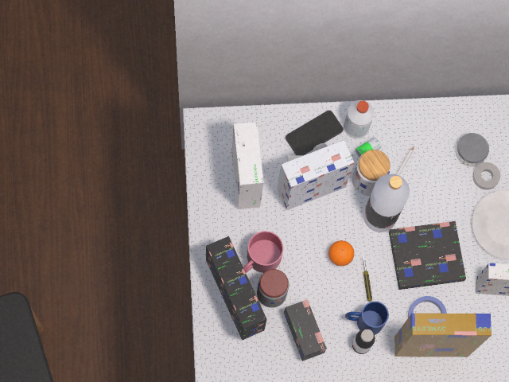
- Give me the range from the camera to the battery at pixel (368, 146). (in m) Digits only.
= 3.61
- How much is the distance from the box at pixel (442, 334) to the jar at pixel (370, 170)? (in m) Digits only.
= 0.49
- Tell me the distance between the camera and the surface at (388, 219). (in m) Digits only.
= 3.46
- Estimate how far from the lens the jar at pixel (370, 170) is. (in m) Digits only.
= 3.48
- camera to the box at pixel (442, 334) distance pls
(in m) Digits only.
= 3.20
